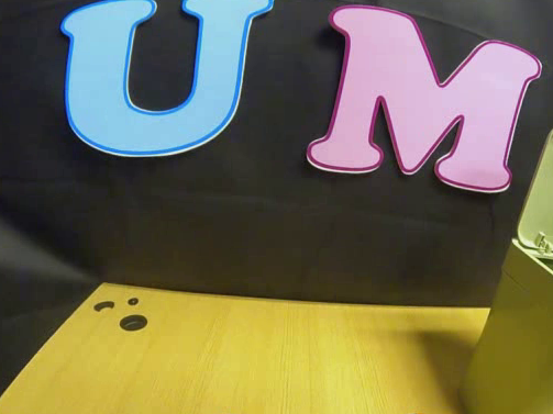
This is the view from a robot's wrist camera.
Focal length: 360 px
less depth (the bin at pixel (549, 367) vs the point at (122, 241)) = bin at pixel (549, 367)
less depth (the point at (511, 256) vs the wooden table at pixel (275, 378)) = point at (511, 256)
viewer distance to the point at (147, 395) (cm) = 40.8
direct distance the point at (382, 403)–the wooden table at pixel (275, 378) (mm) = 167
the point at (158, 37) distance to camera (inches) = 17.6
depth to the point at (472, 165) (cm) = 51.3
